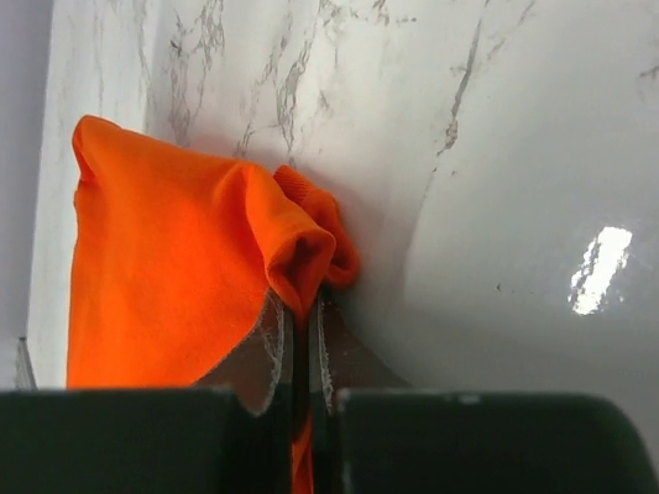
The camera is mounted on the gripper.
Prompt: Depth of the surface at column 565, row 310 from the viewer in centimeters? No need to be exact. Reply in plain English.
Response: Seen from the camera, the surface at column 565, row 310 lies at a depth of 10 cm.

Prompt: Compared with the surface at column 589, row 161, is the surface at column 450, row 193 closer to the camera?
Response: No.

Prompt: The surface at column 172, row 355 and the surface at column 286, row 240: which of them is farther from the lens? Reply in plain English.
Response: Checking the surface at column 172, row 355 against the surface at column 286, row 240, the farther from the camera turns out to be the surface at column 172, row 355.

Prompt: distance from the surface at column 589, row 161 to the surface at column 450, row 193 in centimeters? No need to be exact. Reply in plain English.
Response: In the real scene, the surface at column 589, row 161 and the surface at column 450, row 193 are separated by 3 cm, point to point.

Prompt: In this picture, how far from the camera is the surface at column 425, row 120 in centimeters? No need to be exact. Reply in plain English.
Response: The range from the camera to the surface at column 425, row 120 is 12 cm.

